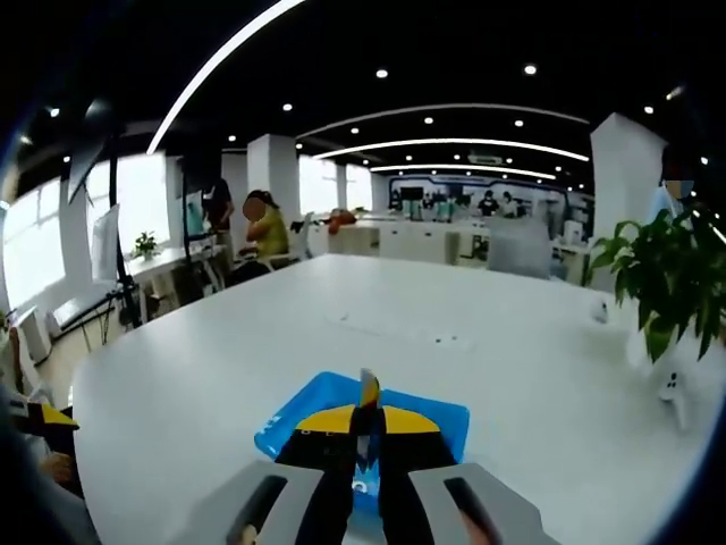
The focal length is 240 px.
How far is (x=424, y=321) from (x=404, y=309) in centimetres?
7.0

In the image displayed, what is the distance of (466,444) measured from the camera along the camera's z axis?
20.5cm

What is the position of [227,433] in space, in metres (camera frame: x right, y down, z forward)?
(-0.164, 0.169, 0.213)

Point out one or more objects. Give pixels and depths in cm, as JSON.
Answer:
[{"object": "container", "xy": [454, 419], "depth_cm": 20.1}, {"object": "tweezers", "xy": [365, 392], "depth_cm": 8.5}]

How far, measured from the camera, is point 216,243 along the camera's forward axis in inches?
80.69

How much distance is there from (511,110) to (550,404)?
157.03 inches

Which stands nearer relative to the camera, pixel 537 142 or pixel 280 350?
pixel 280 350

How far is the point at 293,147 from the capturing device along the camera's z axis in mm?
3752

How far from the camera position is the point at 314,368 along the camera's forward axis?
347 millimetres

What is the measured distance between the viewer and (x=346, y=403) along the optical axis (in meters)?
0.25

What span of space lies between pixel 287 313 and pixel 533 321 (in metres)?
0.57

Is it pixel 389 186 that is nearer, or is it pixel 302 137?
pixel 302 137

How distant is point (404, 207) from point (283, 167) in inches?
106.25

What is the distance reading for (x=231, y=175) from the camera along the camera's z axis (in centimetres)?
387.9

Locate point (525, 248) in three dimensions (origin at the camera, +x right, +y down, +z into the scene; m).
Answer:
(0.985, -0.260, 1.242)

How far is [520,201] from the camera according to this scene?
14.019ft

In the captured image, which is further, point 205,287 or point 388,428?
point 205,287

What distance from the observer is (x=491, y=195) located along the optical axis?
14.969 ft
